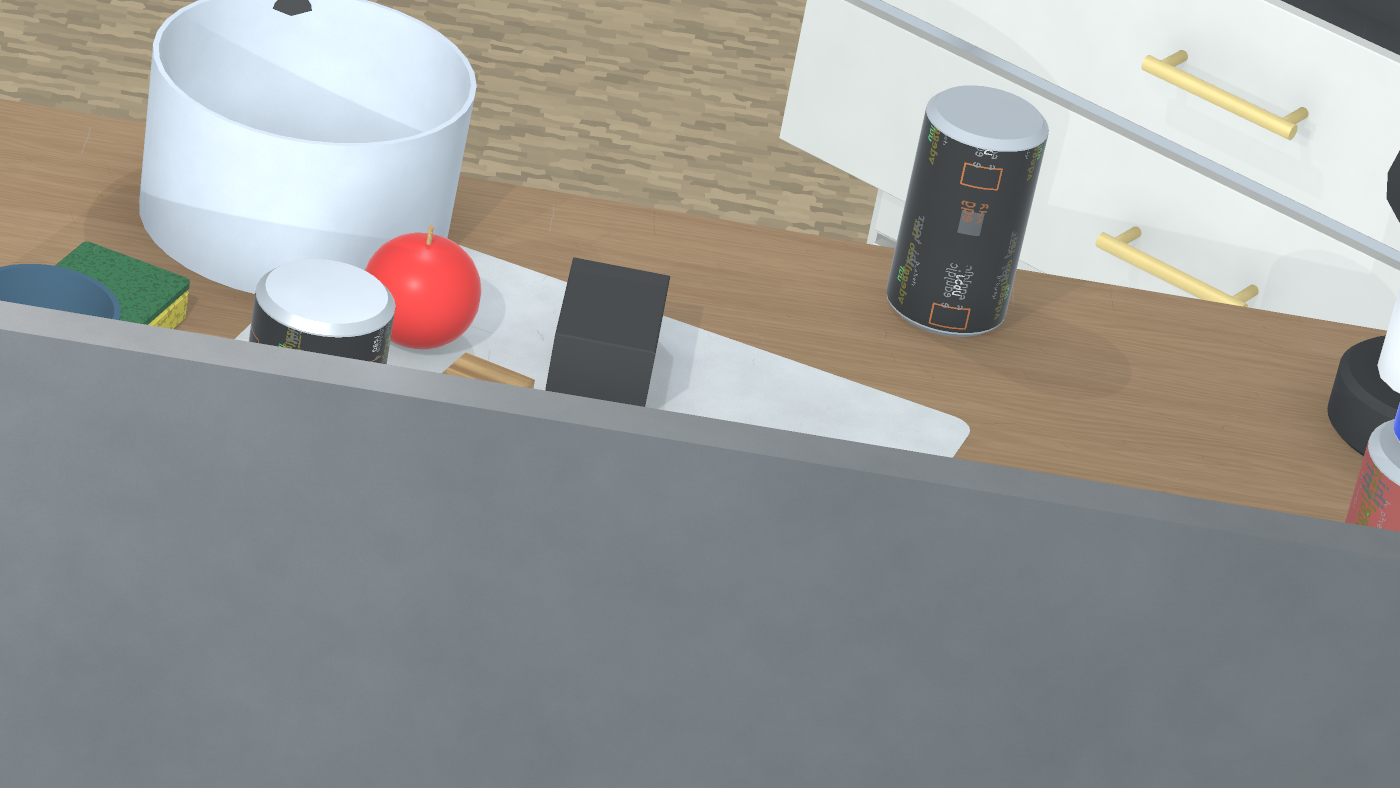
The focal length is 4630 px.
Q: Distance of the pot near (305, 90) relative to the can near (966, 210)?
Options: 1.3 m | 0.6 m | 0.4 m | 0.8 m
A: 0.4 m
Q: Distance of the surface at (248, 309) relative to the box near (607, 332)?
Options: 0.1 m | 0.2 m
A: 0.2 m
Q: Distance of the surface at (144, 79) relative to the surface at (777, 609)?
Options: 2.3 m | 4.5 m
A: 2.3 m
